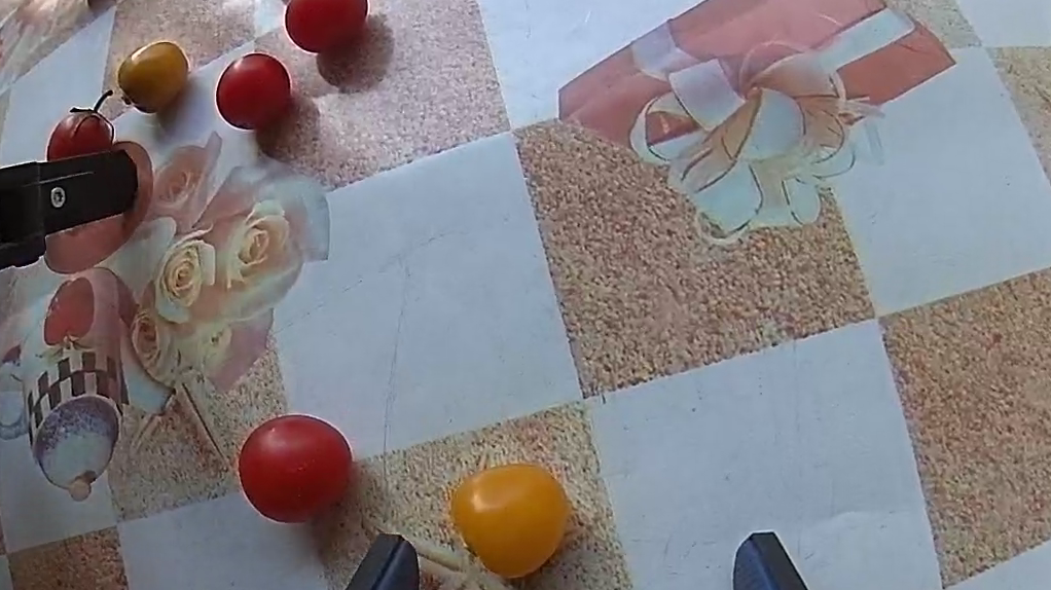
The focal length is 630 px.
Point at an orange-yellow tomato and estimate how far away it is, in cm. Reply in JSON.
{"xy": [512, 513], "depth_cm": 11.3}
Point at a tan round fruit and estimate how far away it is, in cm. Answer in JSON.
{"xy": [152, 77], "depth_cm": 13.4}
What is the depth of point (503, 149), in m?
0.14
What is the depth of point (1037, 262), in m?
0.12
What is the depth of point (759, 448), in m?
0.12
